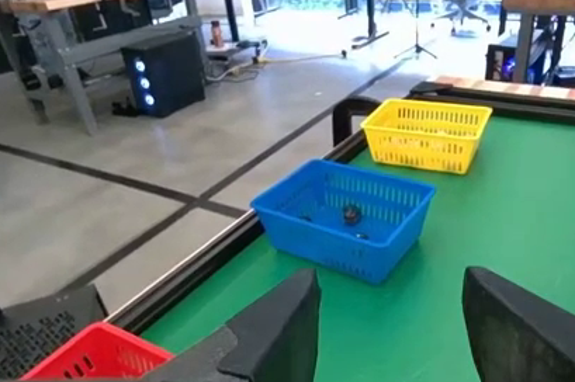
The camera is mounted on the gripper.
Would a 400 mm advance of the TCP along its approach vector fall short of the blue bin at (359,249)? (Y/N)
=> N
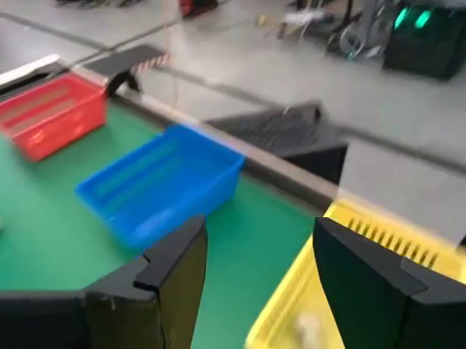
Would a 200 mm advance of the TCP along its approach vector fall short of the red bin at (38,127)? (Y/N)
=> Y
